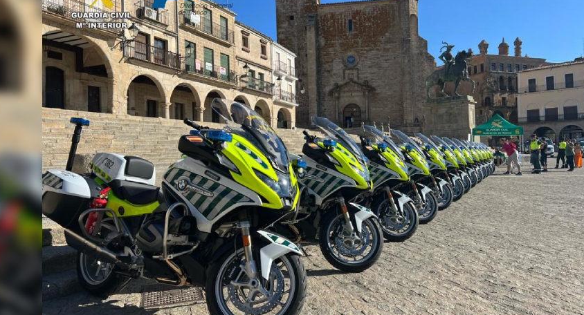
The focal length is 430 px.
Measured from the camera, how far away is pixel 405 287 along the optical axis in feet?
10.9

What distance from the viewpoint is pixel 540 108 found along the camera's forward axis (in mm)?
42823

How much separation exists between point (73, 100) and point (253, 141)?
18.1m

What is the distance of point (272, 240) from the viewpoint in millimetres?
2449

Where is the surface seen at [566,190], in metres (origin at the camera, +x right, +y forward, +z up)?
(6.30, 9.63, -0.76)

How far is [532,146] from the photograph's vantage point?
16.2 metres

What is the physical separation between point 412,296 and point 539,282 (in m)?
1.10

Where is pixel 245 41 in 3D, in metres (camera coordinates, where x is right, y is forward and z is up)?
(-3.24, 30.86, 8.24)

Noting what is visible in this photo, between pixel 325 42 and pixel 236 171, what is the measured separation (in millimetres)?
40749

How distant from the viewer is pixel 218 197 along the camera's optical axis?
2.55m

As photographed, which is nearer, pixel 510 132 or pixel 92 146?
pixel 92 146

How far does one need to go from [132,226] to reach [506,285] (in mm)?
2777

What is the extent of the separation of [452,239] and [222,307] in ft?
11.0

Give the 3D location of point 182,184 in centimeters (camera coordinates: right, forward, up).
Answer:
(-66, 268, -16)

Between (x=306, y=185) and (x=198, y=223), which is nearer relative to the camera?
(x=198, y=223)

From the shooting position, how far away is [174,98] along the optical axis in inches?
1002

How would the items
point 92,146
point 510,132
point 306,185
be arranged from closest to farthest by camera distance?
1. point 306,185
2. point 92,146
3. point 510,132

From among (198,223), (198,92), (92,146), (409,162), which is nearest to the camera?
(198,223)

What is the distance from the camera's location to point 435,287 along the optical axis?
331 cm

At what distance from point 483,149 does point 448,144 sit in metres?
5.99

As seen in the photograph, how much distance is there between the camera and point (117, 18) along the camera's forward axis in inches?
738

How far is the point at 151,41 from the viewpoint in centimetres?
2175

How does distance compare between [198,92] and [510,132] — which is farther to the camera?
[198,92]
